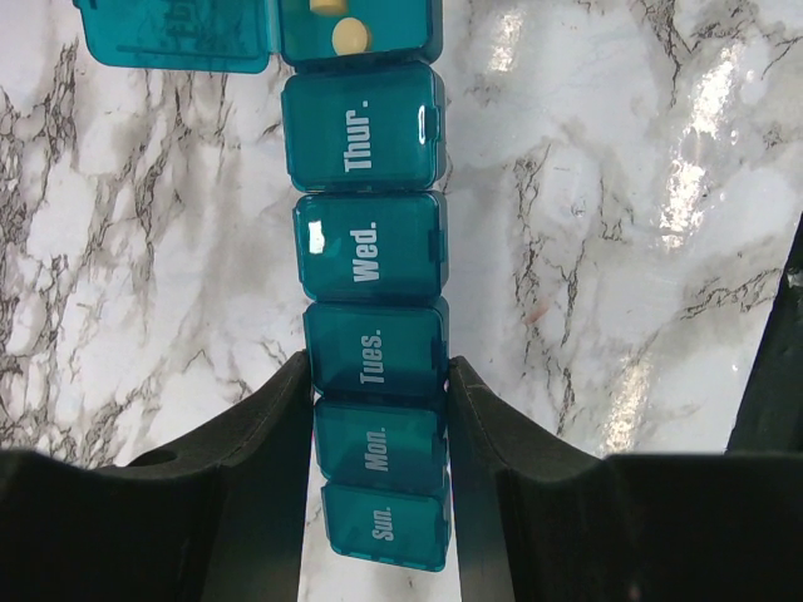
The overall length of the teal-blue pill organiser @ (x=369, y=351) works out to 1.5 inches.
The true length of the teal pill organiser @ (x=364, y=131), not its pixel size, is 1.6 inches.
Measured in 3D, the distance from the small yellow pill @ (x=349, y=36) to the teal-blue pill organiser @ (x=369, y=351) is 3.0 inches.
The real width of the teal-blue pill organiser @ (x=369, y=351) is roughly 1.0 inches.
The width of the teal pill organiser @ (x=364, y=131) is 1.1 inches.
